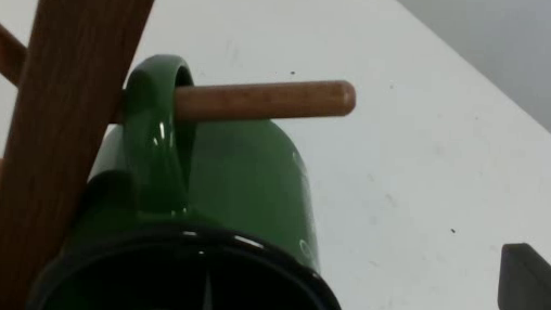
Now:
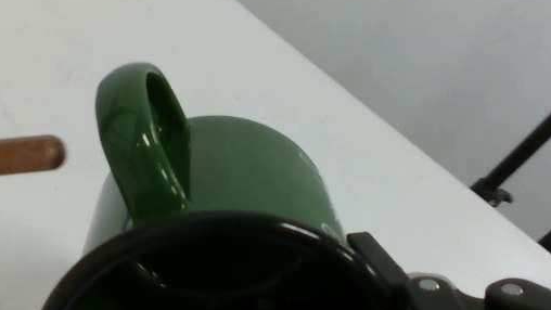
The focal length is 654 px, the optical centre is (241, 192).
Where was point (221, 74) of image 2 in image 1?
[378, 60]
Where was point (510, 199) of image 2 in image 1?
out of view
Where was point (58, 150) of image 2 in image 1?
[350, 95]
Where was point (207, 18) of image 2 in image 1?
[362, 5]
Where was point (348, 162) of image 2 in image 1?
[506, 158]
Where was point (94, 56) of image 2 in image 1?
[259, 35]
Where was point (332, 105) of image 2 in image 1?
[487, 100]
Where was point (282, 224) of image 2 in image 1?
moved
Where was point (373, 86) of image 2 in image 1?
[506, 89]
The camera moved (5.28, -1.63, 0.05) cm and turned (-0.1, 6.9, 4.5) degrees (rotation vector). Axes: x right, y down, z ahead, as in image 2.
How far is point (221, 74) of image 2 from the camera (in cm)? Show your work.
Match in image 1: (378, 60)
Lens distortion: small
Corrected for the turn = (378, 60) rotated by (0.1, -6.9, -4.5) degrees = (287, 54)
Disparity in x = 287 - 221 = 66 px
Pixels from centre = 287 - 241 = 46 px
Depth = (focal length · move right - pixels from centre · move ahead) / disparity = (654 · 5.28 - 46 · 0.05) / 66 = (3453.12 - 2.3) / 66 = 3450.82 / 66 = 52.3 cm
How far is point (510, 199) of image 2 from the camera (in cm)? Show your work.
Match in image 1: out of view, so can't triangulate
Depth by eye ≈ 75.4 cm
